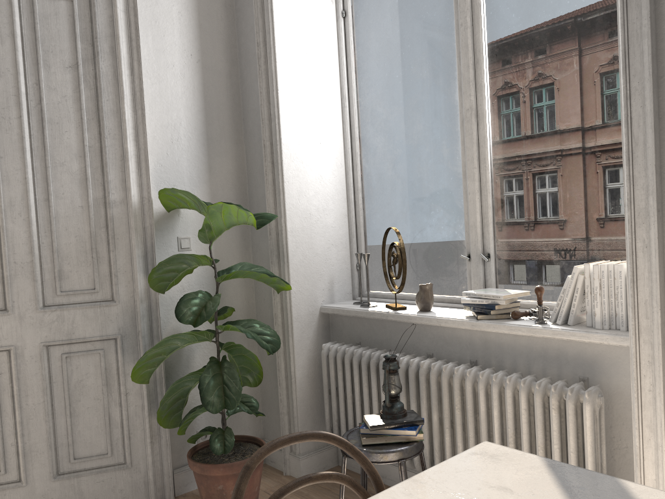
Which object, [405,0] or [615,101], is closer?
[615,101]

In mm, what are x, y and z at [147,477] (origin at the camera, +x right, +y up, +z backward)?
(-972, -1167, -3018)

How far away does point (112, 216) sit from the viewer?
293cm

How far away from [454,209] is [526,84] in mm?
680

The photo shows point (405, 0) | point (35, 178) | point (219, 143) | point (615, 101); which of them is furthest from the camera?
point (219, 143)

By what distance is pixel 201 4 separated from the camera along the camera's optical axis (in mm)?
3227

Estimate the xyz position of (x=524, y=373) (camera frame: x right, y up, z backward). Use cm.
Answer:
(81, -50, -242)

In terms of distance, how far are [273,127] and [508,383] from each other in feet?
5.95

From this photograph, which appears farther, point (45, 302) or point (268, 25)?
point (268, 25)

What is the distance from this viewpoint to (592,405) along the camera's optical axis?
2.03m

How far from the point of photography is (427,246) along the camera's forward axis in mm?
3065

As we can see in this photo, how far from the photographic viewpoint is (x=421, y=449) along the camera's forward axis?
2.29 m

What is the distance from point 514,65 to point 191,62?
5.62 feet

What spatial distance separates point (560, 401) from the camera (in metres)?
2.15

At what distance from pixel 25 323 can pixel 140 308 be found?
0.54 meters

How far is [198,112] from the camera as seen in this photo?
3.21m

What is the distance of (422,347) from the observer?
9.30 ft

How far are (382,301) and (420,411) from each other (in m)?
0.76

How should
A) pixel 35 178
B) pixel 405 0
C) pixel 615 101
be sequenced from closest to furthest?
pixel 615 101, pixel 35 178, pixel 405 0

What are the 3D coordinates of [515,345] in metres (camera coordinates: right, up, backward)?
(0.78, -0.39, -2.44)

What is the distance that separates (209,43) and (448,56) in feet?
4.42

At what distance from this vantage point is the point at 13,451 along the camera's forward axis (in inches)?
112

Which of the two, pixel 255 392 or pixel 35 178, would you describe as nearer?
pixel 35 178
